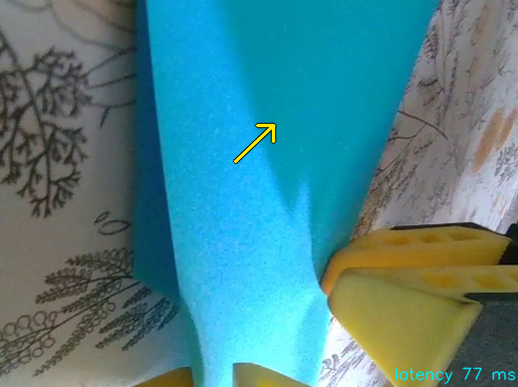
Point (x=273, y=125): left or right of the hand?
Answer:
right
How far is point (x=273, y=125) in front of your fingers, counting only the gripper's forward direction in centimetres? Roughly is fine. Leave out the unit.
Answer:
3
